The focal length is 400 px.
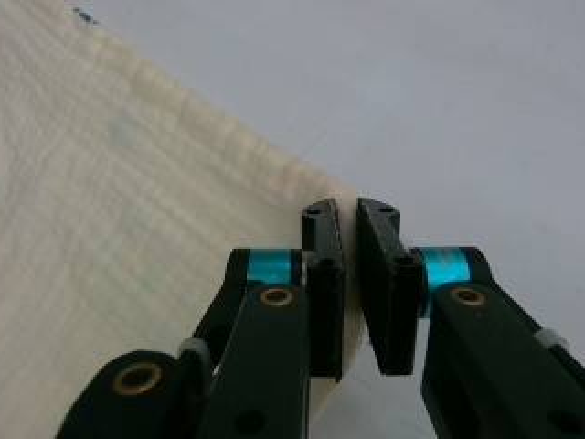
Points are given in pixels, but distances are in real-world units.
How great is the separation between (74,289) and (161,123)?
8.1cm

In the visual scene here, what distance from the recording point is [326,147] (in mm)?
165

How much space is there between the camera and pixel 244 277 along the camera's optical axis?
8.3 cm

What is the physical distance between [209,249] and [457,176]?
0.324ft

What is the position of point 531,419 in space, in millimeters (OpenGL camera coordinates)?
(28, -23, -45)

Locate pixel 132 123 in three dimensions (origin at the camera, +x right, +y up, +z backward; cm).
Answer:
(-7.4, 4.5, -18.6)

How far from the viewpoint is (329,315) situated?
0.255 feet

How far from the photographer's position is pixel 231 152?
6.75 inches

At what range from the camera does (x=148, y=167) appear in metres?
0.174

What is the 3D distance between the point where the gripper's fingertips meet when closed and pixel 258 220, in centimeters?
5.4

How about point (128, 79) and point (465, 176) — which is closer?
point (465, 176)

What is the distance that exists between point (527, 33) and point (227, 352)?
19.8 cm

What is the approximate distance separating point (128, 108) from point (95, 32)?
0.218 feet

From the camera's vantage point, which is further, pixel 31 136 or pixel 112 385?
pixel 31 136

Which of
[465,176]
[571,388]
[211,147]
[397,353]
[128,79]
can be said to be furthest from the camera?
[128,79]

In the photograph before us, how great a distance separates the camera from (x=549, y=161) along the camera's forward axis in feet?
0.484

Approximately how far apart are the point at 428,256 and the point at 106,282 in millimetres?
122

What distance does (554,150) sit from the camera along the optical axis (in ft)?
0.490

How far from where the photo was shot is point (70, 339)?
14.4 centimetres

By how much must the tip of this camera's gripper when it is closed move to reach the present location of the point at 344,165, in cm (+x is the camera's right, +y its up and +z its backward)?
(0.9, 2.8, -4.8)

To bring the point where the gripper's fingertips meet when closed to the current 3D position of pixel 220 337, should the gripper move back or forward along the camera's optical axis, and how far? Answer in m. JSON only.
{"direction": "back", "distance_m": 0.040}

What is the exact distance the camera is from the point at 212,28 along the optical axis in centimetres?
21.0

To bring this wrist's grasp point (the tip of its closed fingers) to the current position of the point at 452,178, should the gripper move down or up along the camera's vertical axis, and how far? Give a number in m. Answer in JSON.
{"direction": "up", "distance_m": 0.022}

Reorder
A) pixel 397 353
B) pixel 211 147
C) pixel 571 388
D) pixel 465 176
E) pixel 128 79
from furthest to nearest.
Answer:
pixel 128 79 > pixel 211 147 > pixel 465 176 > pixel 397 353 > pixel 571 388

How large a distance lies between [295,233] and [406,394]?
66 millimetres

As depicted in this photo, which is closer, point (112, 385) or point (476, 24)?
point (112, 385)

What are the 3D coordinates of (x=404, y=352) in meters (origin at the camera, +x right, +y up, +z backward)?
(0.023, -0.027, -0.081)
